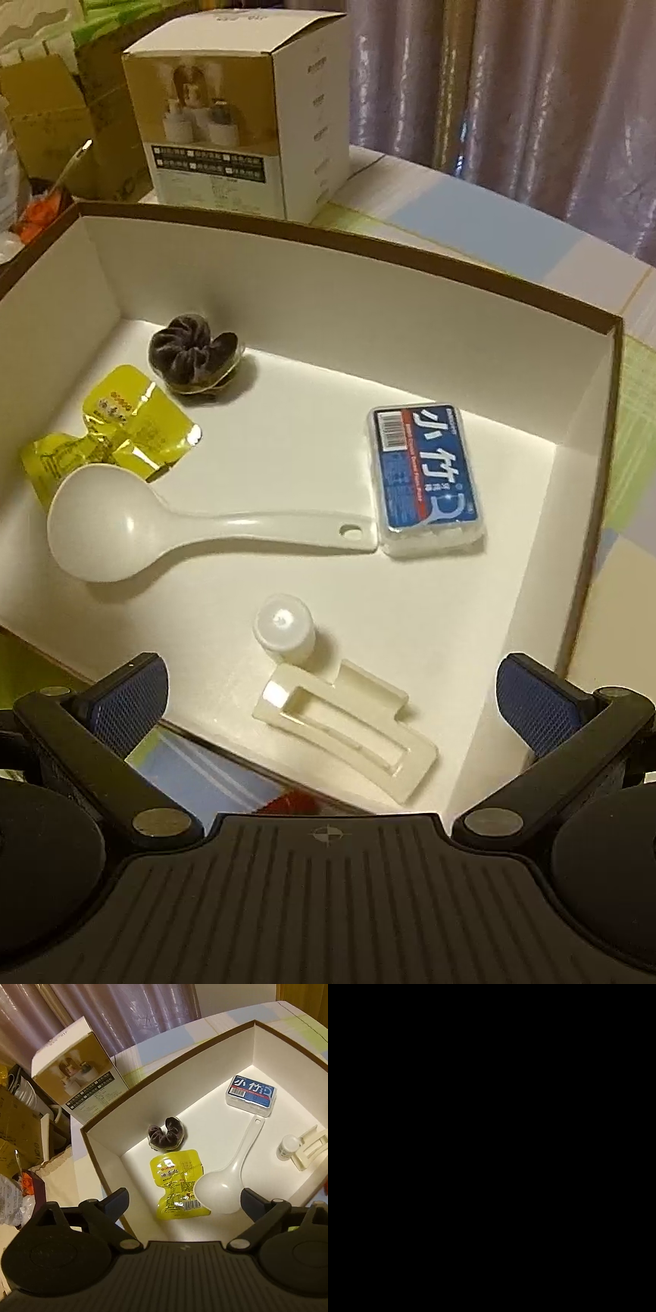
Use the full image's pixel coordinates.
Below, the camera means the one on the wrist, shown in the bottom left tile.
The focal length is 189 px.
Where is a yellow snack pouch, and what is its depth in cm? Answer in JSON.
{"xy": [178, 1183], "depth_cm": 27.8}
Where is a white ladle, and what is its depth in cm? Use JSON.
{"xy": [228, 1176], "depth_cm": 27.1}
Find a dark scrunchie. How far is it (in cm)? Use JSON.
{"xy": [166, 1136], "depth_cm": 29.3}
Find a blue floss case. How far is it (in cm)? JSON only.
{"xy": [251, 1094], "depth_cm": 30.0}
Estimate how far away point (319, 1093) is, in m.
0.24
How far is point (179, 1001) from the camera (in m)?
1.09
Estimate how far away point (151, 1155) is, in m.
0.33
